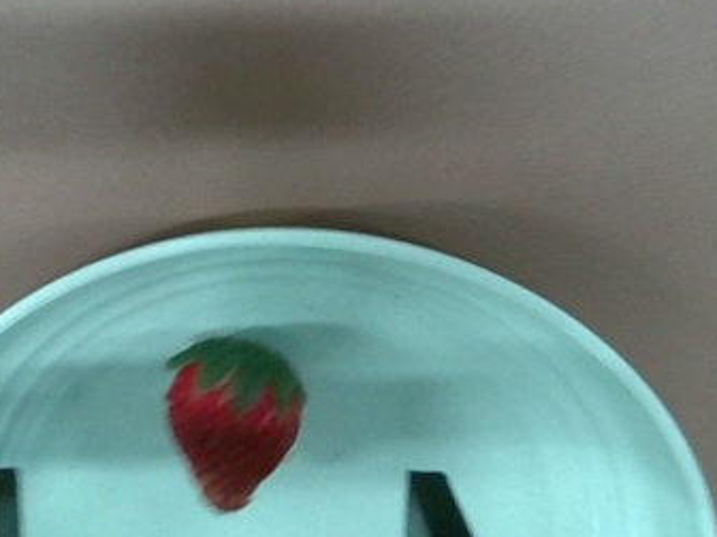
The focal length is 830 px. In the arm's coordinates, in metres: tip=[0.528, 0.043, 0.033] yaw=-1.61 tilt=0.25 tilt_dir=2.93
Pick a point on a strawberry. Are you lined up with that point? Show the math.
Strawberry: pixel (237, 399)
Spot straight below the gripper: (221, 448)
Offset right in the picture ≈ 0.004 m
Offset up in the picture ≈ 0.010 m
Picture right, in the arm's axes = (cos(yaw), sin(yaw)) = (cos(-1.61), sin(-1.61)) = (-0.039, -0.999)
Picture up, in the arm's axes = (-sin(yaw), cos(yaw)) = (0.999, -0.039)
Move = offset right × picture right + offset up × picture up = 0.004 × (-0.039, -0.999) + 0.010 × (0.999, -0.039) = (0.010, -0.004) m
Goal = tip + move = (0.528, 0.043) + (0.010, -0.004) = (0.538, 0.039) m
Length of the move = √(0.010² + (-0.004)²) = 0.011 m
Lined up (within 0.02 m)? 0.011 < 0.02, so yes
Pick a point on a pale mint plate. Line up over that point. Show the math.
Pale mint plate: pixel (440, 367)
Spot straight below the gripper: (221, 448)
Offset right in the picture ≈ 0.051 m
Offset up in the picture ≈ 0.009 m
Picture right, in the arm's axes = (cos(yaw), sin(yaw)) = (cos(-1.61), sin(-1.61)) = (-0.039, -0.999)
Picture up, in the arm's axes = (-sin(yaw), cos(yaw)) = (0.999, -0.039)
Move = offset right × picture right + offset up × picture up = 0.051 × (-0.039, -0.999) + 0.009 × (0.999, -0.039) = (0.007, -0.051) m
Goal = tip + move = (0.528, 0.043) + (0.007, -0.051) = (0.535, -0.008) m
Length of the move = √(0.007² + (-0.051)²) = 0.051 m
Lined up before moving (within 0.02 m)? 0.051 ≥ 0.02, so no
